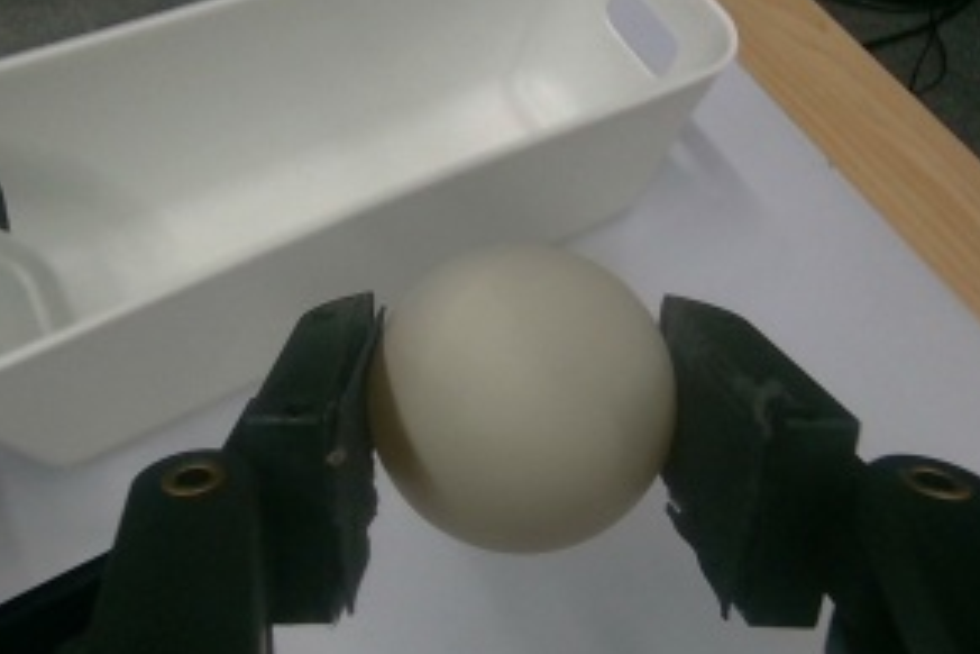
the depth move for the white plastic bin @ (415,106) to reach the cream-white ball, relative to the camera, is closer
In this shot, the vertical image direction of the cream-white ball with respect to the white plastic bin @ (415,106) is down.
